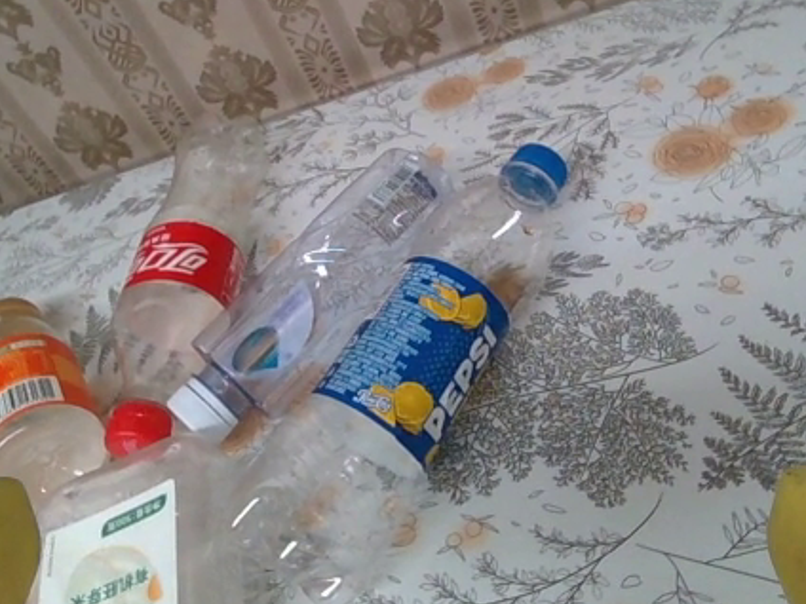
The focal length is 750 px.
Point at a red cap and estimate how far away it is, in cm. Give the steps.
Location: (137, 428)
Endpoints: (107, 429), (172, 429)
Size in pixels = 172 - 107 = 65 px
Physical size ~ 3.0 cm
Depth = focal length * physical size / size in pixels = 750 * 3.0 / 65 = 34.6 cm
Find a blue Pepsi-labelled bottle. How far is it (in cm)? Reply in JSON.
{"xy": [417, 359], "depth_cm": 29.7}
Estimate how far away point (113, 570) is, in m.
0.28
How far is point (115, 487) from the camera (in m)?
0.31
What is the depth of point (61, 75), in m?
0.59
